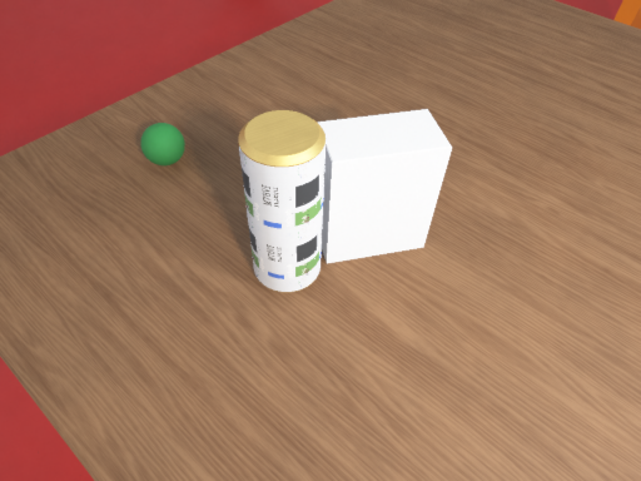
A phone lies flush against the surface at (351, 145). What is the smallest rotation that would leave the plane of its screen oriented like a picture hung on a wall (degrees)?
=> 90
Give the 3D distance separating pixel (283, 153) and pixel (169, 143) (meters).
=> 0.205
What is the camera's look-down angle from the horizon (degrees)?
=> 49
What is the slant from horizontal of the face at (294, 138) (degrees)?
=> 0
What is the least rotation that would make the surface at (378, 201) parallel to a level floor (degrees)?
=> 90
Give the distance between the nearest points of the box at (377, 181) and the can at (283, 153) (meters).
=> 0.005
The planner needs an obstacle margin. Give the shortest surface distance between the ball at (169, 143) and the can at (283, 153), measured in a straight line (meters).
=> 0.131
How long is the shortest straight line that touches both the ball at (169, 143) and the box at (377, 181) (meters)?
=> 0.144
